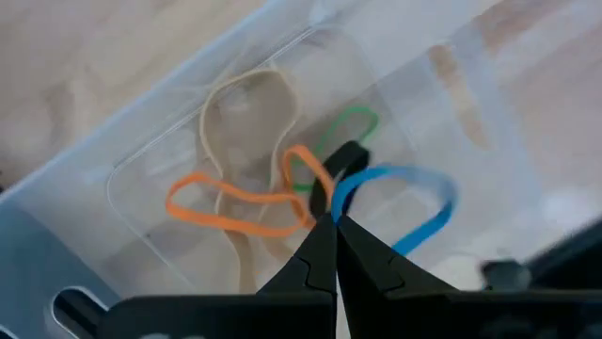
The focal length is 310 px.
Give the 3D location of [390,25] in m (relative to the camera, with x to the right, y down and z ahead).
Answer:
(0.050, -0.084, 0.173)

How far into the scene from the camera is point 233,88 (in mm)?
173

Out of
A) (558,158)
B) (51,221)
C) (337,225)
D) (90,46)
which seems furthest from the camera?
(558,158)

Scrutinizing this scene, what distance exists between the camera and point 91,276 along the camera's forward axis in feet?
0.624

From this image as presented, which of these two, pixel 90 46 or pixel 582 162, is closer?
pixel 90 46

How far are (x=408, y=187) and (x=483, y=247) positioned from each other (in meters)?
0.082

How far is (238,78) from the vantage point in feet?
0.548

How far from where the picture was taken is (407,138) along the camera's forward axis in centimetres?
19.5

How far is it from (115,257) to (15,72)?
116mm

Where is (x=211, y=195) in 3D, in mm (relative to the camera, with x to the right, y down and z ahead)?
(-57, 14, 189)

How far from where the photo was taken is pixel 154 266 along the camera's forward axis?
198 millimetres

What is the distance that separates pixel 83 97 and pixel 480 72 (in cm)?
23.2

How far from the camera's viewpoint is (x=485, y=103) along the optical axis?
0.194 m

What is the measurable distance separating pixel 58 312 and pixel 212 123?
0.111 metres

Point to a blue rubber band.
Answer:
[395, 171]

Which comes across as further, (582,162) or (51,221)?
(582,162)

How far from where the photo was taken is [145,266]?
0.647ft

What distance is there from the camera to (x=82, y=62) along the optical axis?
0.159 metres
